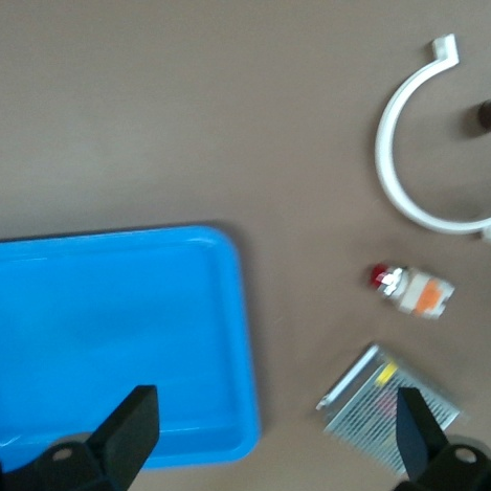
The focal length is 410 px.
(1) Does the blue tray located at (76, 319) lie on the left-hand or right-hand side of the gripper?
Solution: left
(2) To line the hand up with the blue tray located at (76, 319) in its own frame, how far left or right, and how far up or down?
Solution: left by 22.7 centimetres, then down by 2.7 centimetres
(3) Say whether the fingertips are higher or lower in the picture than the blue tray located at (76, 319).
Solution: lower
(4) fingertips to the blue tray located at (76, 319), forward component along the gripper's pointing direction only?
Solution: 25.6 centimetres
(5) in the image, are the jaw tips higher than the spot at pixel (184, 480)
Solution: yes
